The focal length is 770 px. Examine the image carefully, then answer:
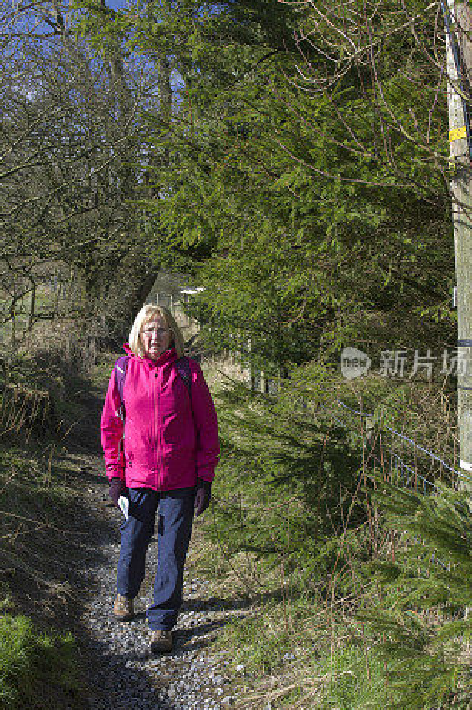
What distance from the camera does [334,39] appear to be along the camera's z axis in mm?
5840

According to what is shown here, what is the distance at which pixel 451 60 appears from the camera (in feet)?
11.2

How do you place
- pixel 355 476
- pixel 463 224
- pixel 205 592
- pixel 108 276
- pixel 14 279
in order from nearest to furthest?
pixel 463 224 → pixel 355 476 → pixel 205 592 → pixel 14 279 → pixel 108 276

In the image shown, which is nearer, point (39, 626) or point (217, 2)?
point (39, 626)

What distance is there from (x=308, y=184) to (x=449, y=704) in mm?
2947

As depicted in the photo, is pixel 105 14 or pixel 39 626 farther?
pixel 105 14

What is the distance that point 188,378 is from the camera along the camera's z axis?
4.82m

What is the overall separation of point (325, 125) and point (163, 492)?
2.39 meters

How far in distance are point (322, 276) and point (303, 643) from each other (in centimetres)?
224

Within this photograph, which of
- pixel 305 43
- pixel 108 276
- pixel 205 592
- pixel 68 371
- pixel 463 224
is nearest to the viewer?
pixel 463 224

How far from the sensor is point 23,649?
4122mm

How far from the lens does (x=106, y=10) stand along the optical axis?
21.7ft

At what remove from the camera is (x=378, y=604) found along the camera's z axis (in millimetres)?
3579

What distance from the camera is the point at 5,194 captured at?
28.4 feet

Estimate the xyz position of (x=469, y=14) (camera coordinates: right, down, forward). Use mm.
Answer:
(1000, -1464, 3421)

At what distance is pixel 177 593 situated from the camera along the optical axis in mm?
4843

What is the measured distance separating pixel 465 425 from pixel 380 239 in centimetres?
180

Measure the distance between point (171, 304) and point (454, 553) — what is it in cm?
2310

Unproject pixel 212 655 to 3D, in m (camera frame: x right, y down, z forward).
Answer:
(-0.15, 1.84, 4.69)

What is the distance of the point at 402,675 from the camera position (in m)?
2.28

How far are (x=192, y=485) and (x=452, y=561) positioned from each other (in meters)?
2.99

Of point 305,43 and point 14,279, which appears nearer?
point 305,43

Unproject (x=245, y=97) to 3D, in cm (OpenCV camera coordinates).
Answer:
(6, -173, 521)
